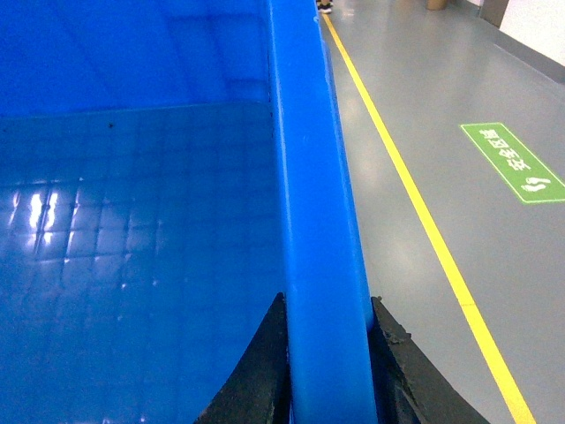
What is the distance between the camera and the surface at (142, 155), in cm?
27.0 cm
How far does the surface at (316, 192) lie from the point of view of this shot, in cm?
8.0 cm
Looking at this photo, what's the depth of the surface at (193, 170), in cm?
26.5 cm
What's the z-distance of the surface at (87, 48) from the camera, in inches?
9.6 in
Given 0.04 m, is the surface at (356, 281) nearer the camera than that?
no
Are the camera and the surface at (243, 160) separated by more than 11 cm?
yes
